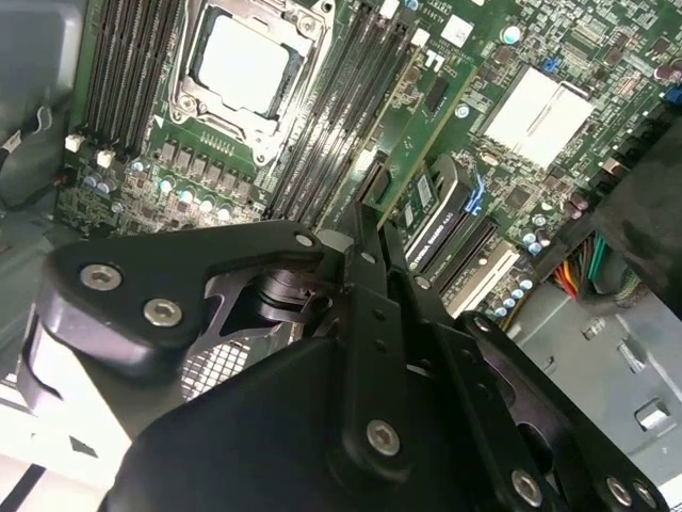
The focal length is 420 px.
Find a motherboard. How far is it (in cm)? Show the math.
Pixel: (470, 117)
Endpoints: (65, 158), (627, 158)
Apparent span = 627 - 65 = 562 px
True span ~ 35.3 cm
Depth = focal length * true span / apparent span = 420 * 35.3 / 562 = 26.4 cm
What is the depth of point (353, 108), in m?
0.245
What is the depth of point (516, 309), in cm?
30.2
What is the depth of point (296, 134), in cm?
25.5
